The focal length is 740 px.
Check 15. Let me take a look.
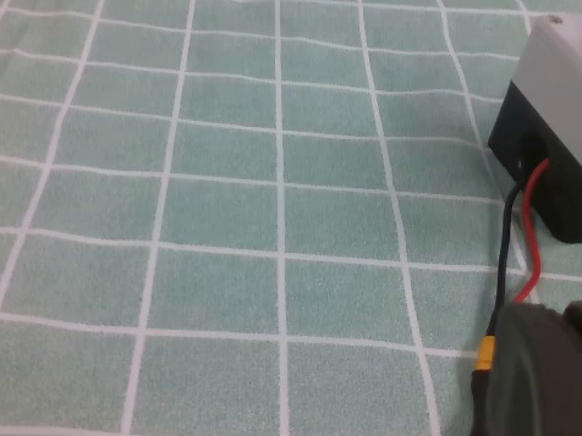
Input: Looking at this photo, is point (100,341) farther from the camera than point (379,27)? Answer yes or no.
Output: no
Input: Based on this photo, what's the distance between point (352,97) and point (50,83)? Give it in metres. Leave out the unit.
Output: 0.145
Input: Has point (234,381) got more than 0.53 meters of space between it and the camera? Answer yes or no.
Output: no
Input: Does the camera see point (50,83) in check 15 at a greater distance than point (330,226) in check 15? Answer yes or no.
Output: yes
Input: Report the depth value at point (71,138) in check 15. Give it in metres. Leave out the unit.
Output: 0.319
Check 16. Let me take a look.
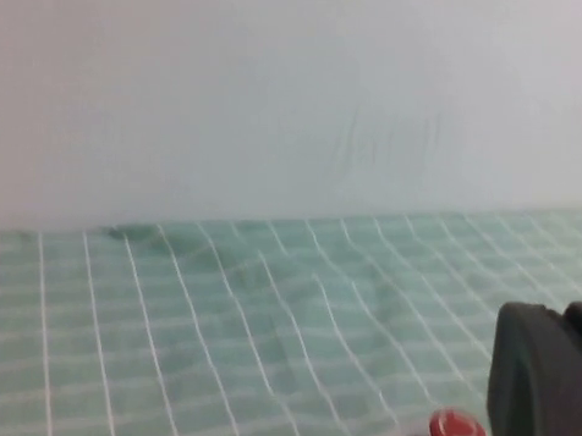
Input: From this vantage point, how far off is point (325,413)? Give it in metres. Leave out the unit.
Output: 0.641
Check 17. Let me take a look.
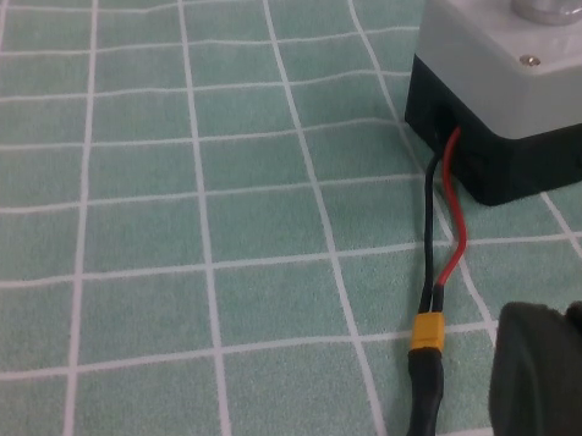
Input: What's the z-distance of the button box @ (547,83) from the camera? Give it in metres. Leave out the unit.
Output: 0.270
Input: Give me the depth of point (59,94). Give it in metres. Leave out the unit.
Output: 0.358
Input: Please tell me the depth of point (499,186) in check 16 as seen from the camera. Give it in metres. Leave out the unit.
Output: 1.041
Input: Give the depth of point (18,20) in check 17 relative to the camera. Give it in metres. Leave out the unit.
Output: 0.405
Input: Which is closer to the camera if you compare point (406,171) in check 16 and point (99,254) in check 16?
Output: point (99,254) in check 16
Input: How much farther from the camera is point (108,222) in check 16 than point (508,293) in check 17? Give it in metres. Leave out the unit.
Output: 0.592
